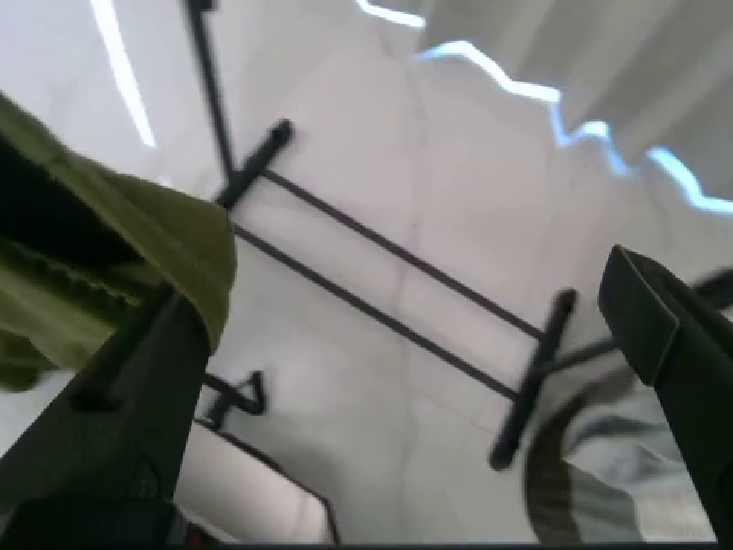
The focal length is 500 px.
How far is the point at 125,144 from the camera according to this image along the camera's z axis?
1.043 m

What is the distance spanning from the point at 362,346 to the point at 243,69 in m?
0.700

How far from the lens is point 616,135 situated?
118.9 cm

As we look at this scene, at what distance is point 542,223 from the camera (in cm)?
112.6

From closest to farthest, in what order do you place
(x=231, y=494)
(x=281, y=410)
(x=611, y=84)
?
(x=231, y=494)
(x=281, y=410)
(x=611, y=84)

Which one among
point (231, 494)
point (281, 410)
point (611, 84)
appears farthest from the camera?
point (611, 84)

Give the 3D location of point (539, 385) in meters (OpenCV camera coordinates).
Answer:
(0.341, 0.218, 0.962)

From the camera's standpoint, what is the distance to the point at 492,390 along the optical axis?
0.969 meters

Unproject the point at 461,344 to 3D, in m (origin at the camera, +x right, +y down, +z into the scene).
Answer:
(0.193, 0.141, 0.996)

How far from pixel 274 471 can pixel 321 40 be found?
1.013 m

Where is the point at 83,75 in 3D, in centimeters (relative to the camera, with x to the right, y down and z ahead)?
(-61.4, -43.2, 108.4)

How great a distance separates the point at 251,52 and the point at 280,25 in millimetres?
116

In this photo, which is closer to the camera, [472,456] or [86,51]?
[472,456]

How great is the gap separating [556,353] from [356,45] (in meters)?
0.871

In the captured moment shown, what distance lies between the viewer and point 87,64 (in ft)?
3.591

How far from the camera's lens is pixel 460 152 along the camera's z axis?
116.3 cm

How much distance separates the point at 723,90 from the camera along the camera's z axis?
0.979 metres

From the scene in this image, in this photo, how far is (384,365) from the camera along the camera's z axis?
37.70 inches

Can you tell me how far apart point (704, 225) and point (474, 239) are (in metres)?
0.607

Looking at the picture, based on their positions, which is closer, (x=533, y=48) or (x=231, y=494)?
(x=231, y=494)

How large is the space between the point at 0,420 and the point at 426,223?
0.851 metres

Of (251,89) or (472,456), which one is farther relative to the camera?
(251,89)

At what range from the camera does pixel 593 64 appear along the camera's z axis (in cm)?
108.8
